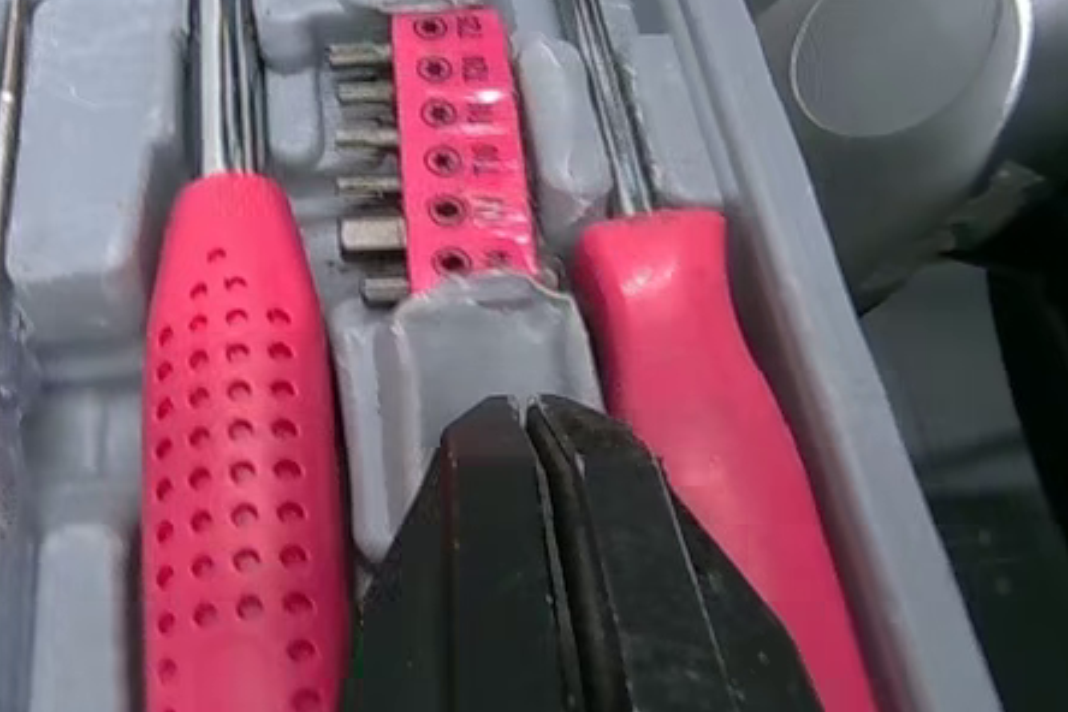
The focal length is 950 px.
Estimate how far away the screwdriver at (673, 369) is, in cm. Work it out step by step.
Actual span ≈ 1.7 cm
Endpoints: (606, 391), (745, 346)
Span in the image = √((745 - 606)² + (391 - 346)²) = 146 px
Distance from the camera = focal length × actual span / span in the image = 950 × 1.7 / 146 = 11.1 cm
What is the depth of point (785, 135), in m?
0.123
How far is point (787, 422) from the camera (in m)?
0.111
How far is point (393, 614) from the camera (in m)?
0.070
